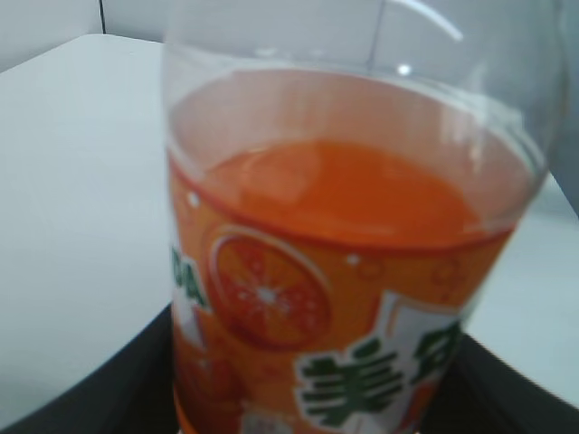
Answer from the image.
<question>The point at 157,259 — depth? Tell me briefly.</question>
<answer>Roughly 27.6 cm.</answer>
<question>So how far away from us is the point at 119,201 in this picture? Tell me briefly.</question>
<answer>It's 32.2 cm away.</answer>
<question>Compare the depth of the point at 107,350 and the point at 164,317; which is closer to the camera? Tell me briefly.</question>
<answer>Closer: the point at 164,317</answer>
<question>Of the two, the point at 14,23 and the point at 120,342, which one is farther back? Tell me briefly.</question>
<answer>I think the point at 14,23.</answer>
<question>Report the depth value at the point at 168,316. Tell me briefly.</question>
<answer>Looks like 10.6 cm.</answer>
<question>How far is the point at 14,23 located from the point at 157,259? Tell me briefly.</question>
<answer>Around 41.9 cm.</answer>
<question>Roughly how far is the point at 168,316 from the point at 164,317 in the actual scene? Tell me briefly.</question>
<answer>Looks like 0.1 cm.</answer>
